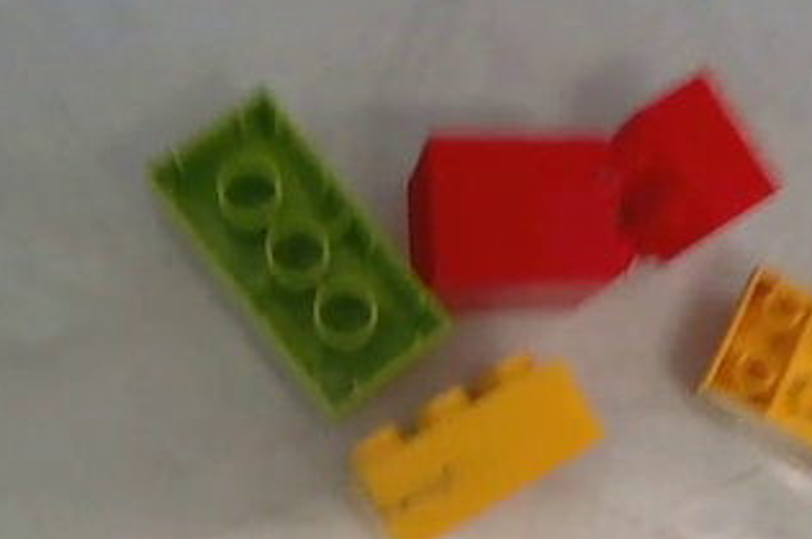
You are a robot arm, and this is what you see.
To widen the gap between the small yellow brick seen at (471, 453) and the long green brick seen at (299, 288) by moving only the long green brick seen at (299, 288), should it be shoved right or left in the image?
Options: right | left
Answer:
left
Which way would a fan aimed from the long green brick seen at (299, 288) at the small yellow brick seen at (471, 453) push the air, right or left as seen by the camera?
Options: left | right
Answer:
right
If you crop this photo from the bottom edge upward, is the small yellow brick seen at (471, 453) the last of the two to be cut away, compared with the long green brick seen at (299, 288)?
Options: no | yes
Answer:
no
